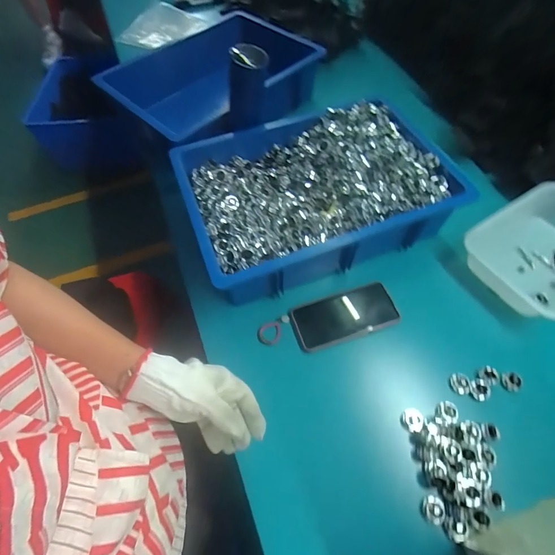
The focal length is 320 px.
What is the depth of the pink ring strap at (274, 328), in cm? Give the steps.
Edge pixels: (286, 314), (265, 345)
True span parallel to the image plane ≈ 6.1 cm
Apparent span = sqrt((286 - 265)^2 + (345 - 314)^2) = 37 px
Depth = focal length * true span / apparent span = 320 * 6.1 / 37 = 52.8 cm
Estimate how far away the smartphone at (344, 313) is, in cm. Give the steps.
Edge pixels: (293, 332), (392, 300)
True span parallel to the image plane ≈ 17.1 cm
Apparent span = sqrt((392 - 293)^2 + (332 - 300)^2) = 104 px
Depth = focal length * true span / apparent span = 320 * 17.1 / 104 = 52.6 cm
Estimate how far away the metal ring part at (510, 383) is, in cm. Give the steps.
Edge pixels: (500, 382), (522, 382)
True span parallel to the image plane ≈ 3.2 cm
Apparent span = 522 - 500 = 22 px
Depth = focal length * true span / apparent span = 320 * 3.2 / 22 = 46.5 cm
